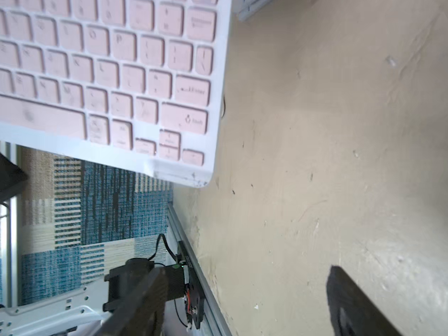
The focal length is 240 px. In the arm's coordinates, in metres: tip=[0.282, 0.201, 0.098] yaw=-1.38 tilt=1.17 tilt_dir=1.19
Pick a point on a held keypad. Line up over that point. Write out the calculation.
Held keypad: pixel (75, 42)
Spot straight below the gripper: (385, 246)
Gap right in the picture ≈ -0.094 m
Gap up in the picture ≈ 0.112 m
Picture right, in the arm's axes = (cos(yaw), sin(yaw)) = (cos(-1.38), sin(-1.38)) = (0.190, -0.982)
Picture up, in the arm's axes = (-sin(yaw), cos(yaw)) = (0.982, 0.190)
Move = gap right × picture right + gap up × picture up = -0.094 × (0.190, -0.982) + 0.112 × (0.982, 0.190) = (0.092, 0.114) m
Goal = tip + move = (0.282, 0.201) + (0.092, 0.114) = (0.374, 0.315) m
Distance to move = √(0.092² + 0.114²) = 0.146 m
Lined up before the move (within 0.02 m)? 0.146 ≥ 0.02, so no
